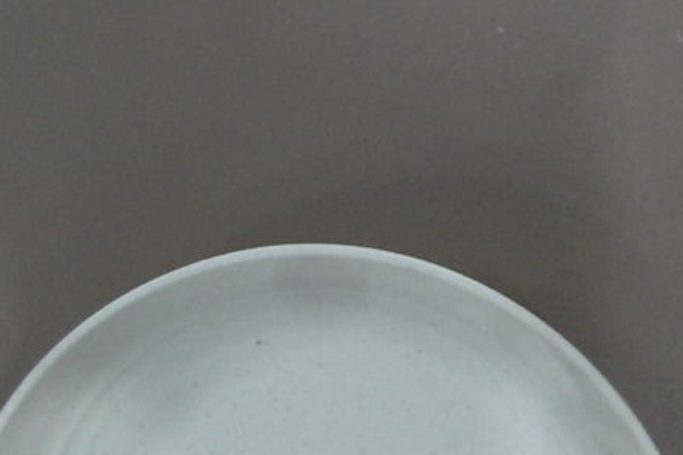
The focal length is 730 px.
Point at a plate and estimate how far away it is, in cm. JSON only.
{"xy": [290, 397], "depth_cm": 20.9}
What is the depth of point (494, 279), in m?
0.214
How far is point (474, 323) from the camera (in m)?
0.194
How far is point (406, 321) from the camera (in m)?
0.203
